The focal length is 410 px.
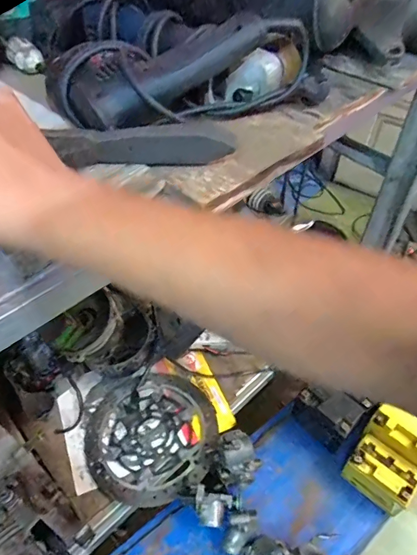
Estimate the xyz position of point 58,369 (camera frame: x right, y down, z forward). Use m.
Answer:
(-0.304, 0.186, 0.838)

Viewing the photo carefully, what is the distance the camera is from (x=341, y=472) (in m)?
0.77

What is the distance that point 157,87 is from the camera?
37.6 centimetres

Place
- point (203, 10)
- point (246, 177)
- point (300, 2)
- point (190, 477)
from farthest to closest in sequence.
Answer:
1. point (190, 477)
2. point (203, 10)
3. point (300, 2)
4. point (246, 177)

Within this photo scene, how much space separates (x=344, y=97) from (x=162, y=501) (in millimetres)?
689

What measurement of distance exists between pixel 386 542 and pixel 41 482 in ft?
3.12

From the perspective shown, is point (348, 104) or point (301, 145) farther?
point (348, 104)

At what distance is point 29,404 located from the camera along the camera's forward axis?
2.546 ft

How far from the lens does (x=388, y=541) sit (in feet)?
3.58

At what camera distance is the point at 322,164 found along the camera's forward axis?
84.15 inches

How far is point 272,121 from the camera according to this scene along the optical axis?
18.09 inches

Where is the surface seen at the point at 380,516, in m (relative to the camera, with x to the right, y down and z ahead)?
(0.310, 0.430, 0.745)

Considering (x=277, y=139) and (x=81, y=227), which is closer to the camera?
(x=81, y=227)

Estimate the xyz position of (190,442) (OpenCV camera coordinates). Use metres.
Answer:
(-0.034, 0.314, 0.785)

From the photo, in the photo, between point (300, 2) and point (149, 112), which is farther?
point (300, 2)

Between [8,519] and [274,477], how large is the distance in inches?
18.84

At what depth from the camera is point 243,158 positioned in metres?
0.41

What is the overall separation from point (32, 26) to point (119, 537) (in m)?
0.97

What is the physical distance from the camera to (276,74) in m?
0.44

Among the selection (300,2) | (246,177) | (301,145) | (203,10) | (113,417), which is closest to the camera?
(246,177)

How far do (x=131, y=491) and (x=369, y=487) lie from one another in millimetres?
419

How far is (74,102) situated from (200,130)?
0.421 feet

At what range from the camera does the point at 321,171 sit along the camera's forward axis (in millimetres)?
2174
